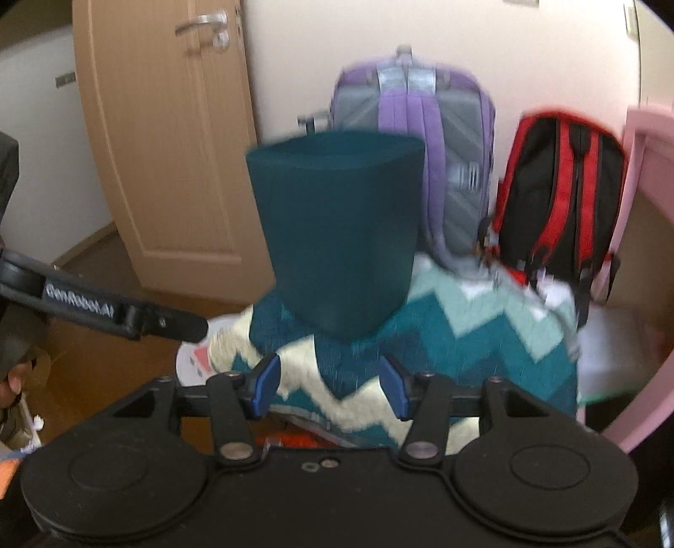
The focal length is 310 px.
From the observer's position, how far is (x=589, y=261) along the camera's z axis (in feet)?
1.583

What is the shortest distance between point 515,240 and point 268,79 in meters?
0.785

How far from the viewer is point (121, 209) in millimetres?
1073

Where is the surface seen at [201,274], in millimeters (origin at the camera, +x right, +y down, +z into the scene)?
(-527, -50, 1177)

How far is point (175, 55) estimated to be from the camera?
65.1 cm

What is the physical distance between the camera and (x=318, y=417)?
22.09 inches

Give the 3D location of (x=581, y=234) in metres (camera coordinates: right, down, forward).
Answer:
(0.494, -0.105, 0.472)

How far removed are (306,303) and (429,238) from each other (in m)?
0.285

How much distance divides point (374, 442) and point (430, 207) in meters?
0.437

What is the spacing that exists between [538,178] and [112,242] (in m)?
2.442

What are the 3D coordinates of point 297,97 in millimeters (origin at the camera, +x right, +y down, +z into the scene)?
(-101, -528, 755)

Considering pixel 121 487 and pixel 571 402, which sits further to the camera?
pixel 571 402

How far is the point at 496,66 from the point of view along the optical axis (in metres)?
0.483

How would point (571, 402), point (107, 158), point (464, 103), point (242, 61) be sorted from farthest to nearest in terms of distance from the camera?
point (107, 158), point (242, 61), point (464, 103), point (571, 402)

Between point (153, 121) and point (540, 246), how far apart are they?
115.1cm

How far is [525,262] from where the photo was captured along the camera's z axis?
1.855 ft

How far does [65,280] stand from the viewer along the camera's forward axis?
0.314 feet

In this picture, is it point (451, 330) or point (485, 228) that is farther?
point (485, 228)

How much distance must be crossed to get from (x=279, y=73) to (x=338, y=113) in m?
0.349

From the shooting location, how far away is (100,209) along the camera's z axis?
190.4 cm

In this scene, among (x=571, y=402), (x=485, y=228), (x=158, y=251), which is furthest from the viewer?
(x=158, y=251)

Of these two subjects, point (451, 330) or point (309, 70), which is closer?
point (451, 330)

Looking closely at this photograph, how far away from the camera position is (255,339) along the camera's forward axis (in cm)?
52.7
